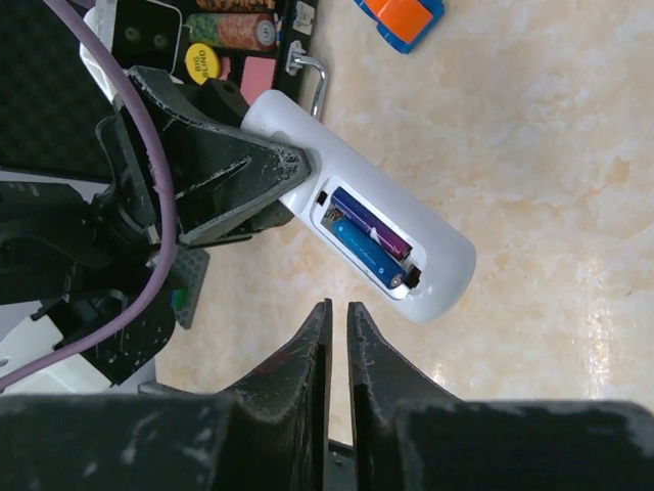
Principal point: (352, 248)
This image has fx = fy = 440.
vector from the fingertips to the colourful toy, camera axes (x right, y down, z forward), in centimeters?
Answer: (5.1, -21.0, 24.5)
Estimate the position of the blue battery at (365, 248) with respect to the gripper's fingertips: three numbers x, y, z in centimeters, camera axes x right, y down, z forward.
Answer: (1.0, -2.1, 4.4)
